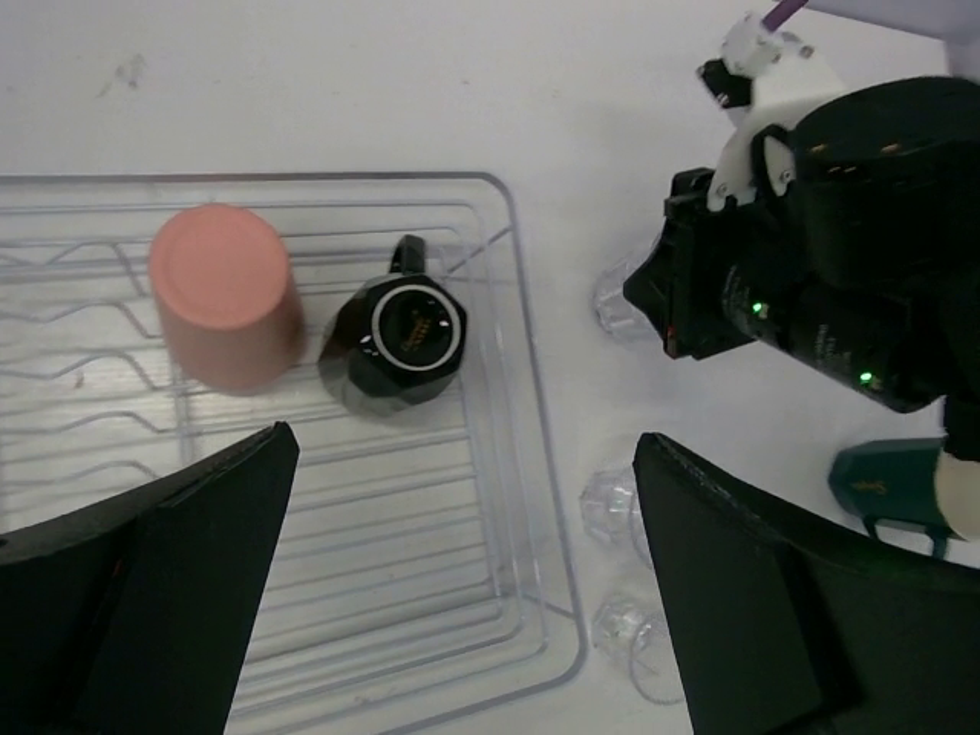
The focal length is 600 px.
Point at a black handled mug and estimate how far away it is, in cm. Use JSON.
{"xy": [395, 337], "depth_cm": 31.5}
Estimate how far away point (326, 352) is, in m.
0.366
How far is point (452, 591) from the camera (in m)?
0.439
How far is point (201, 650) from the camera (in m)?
0.103
